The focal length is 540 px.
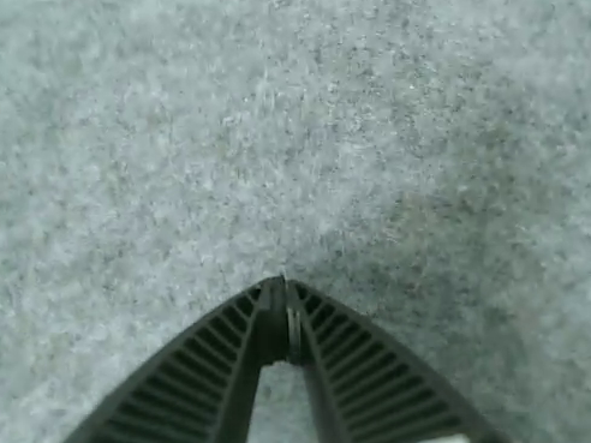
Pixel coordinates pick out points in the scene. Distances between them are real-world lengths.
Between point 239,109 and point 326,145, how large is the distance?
34mm

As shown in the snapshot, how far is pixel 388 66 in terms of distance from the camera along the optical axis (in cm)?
19.2

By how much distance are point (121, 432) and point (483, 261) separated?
119mm

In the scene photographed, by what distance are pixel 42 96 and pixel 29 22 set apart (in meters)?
0.037

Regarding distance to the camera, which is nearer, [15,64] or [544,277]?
[544,277]

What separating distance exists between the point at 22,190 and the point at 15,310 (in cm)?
4.1

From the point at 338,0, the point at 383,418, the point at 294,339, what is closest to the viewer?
the point at 383,418

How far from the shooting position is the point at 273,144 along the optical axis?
0.610 feet

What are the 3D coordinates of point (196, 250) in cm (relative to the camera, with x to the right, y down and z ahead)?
(-3.2, 0.9, 17.6)

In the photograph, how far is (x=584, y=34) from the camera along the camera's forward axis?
0.189m

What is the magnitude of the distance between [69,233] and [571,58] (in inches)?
7.17

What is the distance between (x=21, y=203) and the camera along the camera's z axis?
18.8 cm

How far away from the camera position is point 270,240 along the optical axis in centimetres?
17.5

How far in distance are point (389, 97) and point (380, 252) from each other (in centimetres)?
5.6

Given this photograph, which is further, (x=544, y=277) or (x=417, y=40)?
(x=417, y=40)

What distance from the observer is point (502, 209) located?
171 mm

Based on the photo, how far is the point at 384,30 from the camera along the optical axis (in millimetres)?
197

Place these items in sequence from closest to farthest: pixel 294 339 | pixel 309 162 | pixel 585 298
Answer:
pixel 294 339
pixel 585 298
pixel 309 162

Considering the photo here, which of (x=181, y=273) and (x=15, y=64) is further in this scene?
(x=15, y=64)

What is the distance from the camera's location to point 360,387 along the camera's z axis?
9.4 cm

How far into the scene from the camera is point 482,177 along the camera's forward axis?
175 millimetres

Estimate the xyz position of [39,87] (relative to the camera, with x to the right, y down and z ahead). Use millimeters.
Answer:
(-94, -49, 202)

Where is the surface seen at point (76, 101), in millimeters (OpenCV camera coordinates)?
(-79, -43, 198)
